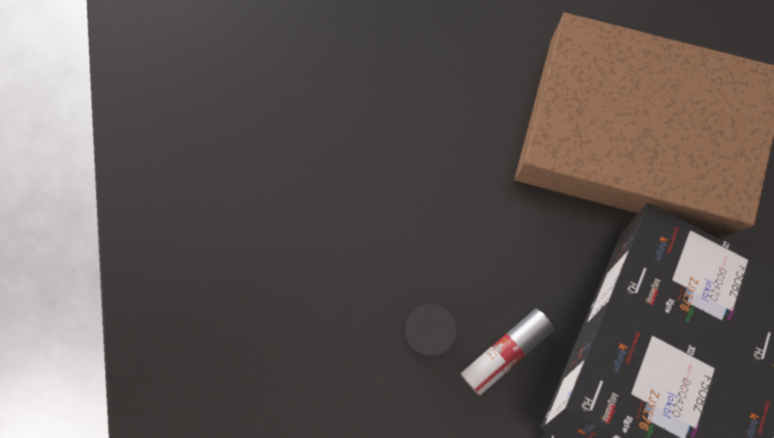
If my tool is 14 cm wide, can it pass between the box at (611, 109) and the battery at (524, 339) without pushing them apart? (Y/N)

N

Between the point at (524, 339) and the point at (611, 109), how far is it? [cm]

approx. 16 cm

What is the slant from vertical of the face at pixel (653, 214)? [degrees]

approx. 67°

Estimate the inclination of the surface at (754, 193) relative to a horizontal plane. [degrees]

approx. 1°

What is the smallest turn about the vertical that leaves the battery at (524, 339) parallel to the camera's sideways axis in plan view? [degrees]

approx. 40°

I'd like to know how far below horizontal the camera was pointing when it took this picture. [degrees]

approx. 81°

